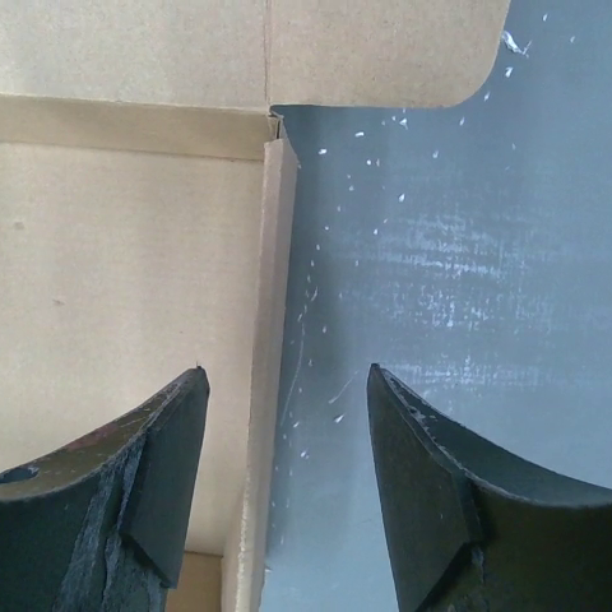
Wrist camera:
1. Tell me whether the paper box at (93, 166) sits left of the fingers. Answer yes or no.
yes
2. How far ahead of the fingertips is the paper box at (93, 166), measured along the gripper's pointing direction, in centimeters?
9.3 centimeters
